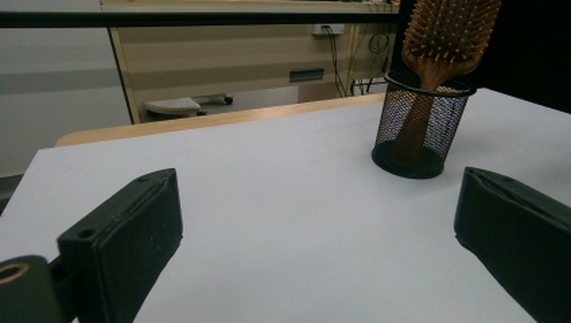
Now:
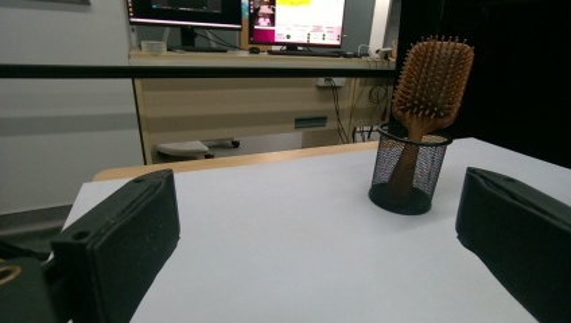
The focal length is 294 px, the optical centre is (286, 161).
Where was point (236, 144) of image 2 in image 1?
[229, 101]
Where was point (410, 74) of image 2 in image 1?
[426, 7]
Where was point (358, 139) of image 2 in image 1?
[357, 92]
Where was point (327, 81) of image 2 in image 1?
[324, 28]
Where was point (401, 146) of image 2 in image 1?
[412, 97]
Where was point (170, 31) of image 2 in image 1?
out of view
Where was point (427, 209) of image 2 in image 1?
[439, 171]
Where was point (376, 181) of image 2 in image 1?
[381, 139]
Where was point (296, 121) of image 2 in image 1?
[291, 74]
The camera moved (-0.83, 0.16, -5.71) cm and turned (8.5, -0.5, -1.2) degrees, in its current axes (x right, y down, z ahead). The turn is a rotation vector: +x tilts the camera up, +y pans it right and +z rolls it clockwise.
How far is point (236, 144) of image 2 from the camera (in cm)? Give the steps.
In image 1: (229, 101)
Lens distortion: small
Corrected for the turn = (229, 101) rotated by (-8.5, 0.5, 1.2) degrees = (234, 144)
Disparity in x = 234 - 236 = -2 px, too small to triangulate
Depth ≈ 228.2 cm
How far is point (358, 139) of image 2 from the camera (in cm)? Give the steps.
In image 1: (357, 92)
Lens distortion: small
Corrected for the turn = (357, 92) rotated by (-8.5, 0.5, 1.2) degrees = (359, 138)
Disparity in x = 359 - 358 = 1 px, too small to triangulate
Depth ≈ 189.8 cm
